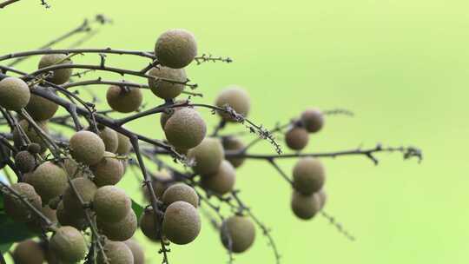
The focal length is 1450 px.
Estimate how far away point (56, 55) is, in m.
0.88
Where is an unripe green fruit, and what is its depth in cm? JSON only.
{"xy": [181, 222], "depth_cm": 82.8}
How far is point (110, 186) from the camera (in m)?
0.81
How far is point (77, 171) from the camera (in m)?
0.82
